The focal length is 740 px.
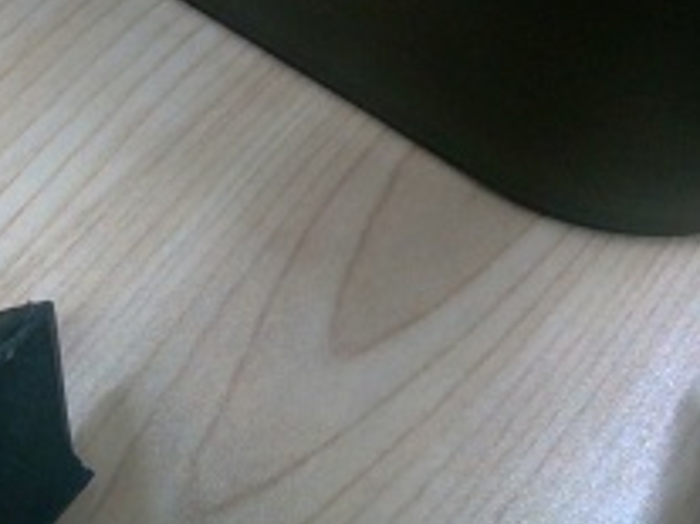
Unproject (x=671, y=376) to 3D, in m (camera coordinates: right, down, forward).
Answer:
(0.044, 0.016, 0.100)

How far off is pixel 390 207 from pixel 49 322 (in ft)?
0.174

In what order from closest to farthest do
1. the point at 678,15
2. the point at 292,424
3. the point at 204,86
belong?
the point at 678,15
the point at 292,424
the point at 204,86

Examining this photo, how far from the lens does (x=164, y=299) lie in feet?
0.346

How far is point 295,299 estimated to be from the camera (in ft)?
0.346

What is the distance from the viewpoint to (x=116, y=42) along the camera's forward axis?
129 mm

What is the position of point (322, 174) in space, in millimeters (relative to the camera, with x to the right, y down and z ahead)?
(-4, -14, 116)

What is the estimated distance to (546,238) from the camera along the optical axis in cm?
11.0

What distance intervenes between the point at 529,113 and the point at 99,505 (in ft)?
0.243

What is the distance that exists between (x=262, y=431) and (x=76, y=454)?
2.4 centimetres

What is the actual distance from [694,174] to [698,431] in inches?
1.33

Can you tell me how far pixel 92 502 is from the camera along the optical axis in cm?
9.1

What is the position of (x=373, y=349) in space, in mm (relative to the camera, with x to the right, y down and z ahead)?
(3, 12, 102)

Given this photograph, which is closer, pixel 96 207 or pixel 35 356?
pixel 35 356

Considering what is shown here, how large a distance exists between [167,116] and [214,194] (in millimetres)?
18

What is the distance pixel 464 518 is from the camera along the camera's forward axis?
9.1cm

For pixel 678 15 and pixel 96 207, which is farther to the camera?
pixel 96 207

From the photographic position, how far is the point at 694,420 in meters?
0.097

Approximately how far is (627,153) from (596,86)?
12mm

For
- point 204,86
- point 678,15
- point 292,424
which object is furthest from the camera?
point 204,86

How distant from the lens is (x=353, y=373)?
10.0 cm

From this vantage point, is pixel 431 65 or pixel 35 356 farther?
pixel 431 65

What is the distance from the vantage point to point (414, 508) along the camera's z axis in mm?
91
